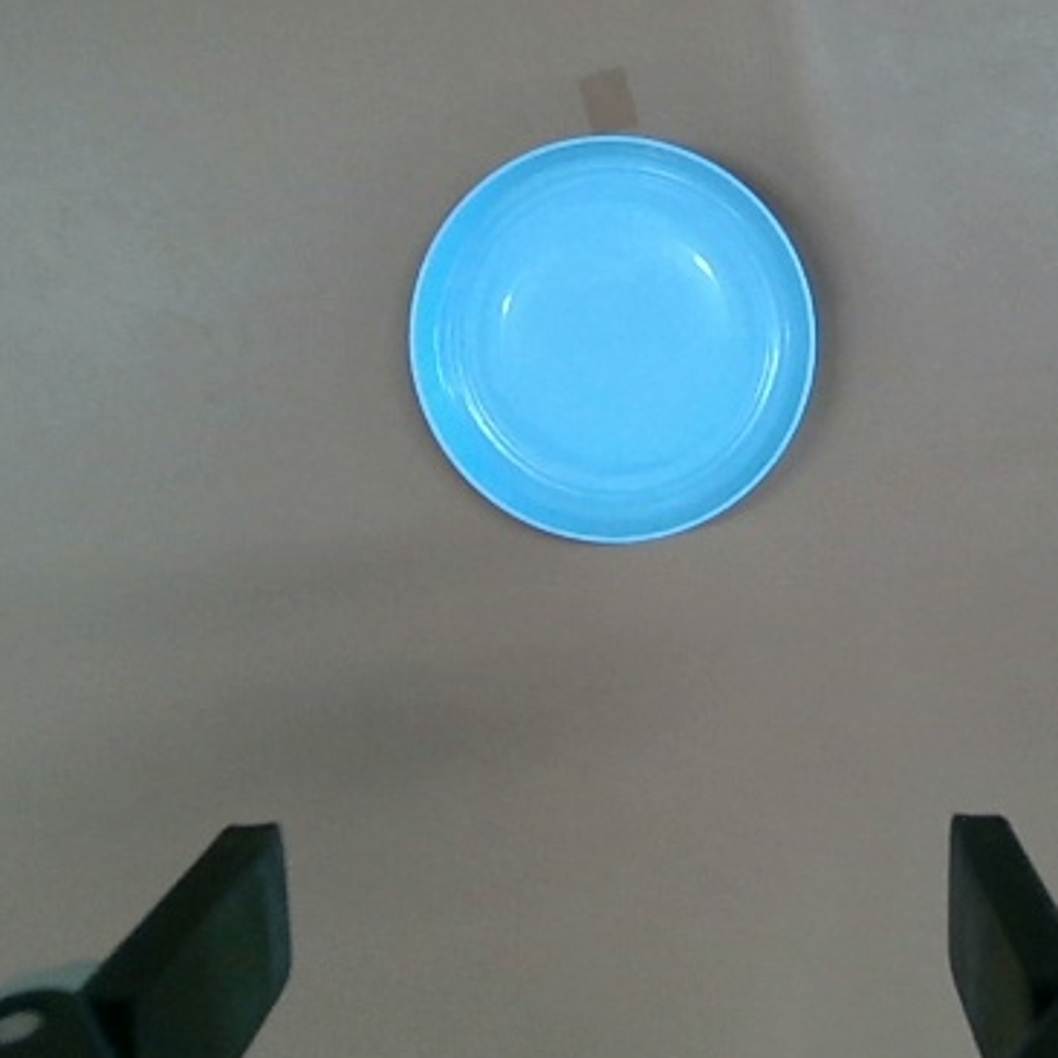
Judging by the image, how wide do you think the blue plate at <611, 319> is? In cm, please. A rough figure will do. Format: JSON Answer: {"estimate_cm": 20}
